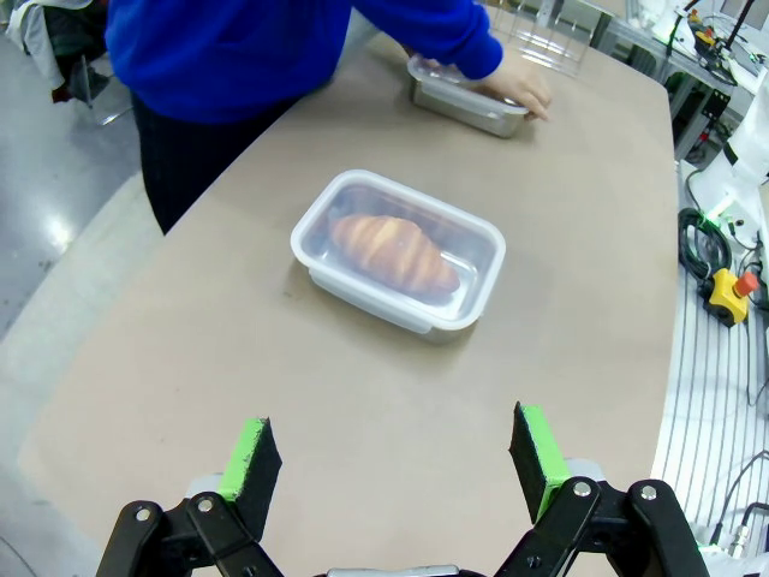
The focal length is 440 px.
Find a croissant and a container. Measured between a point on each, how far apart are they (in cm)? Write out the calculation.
Croissant: pixel (386, 247), depth ≈ 43.0 cm
Container: pixel (469, 243), depth ≈ 44.6 cm
Difference in the image plane ≈ 8.7 cm
Depth difference = 44.6 - 43.0 = 1.6 cm
Total distance = √(difference in the image plane² + depth difference²) = √(8.7² + 1.6²) = 8.8 cm
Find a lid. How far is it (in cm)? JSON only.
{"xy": [434, 75], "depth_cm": 58.1}
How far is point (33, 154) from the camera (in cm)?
167.7
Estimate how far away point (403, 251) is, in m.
0.429
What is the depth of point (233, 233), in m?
0.468
